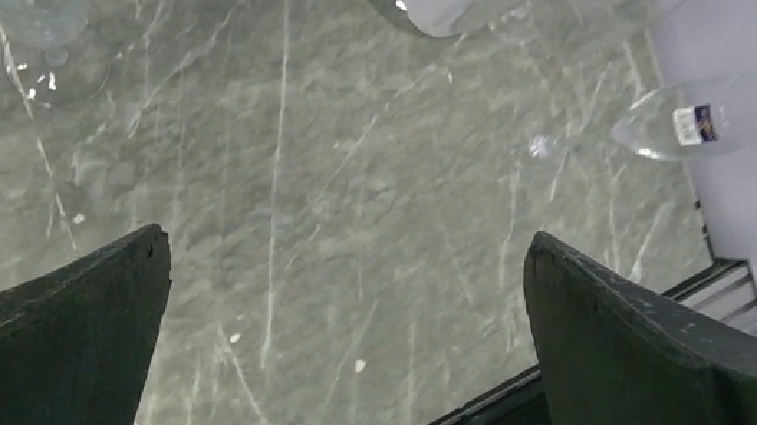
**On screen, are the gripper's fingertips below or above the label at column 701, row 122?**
below

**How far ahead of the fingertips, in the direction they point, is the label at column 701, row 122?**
20.9 centimetres

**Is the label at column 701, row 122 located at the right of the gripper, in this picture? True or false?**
true

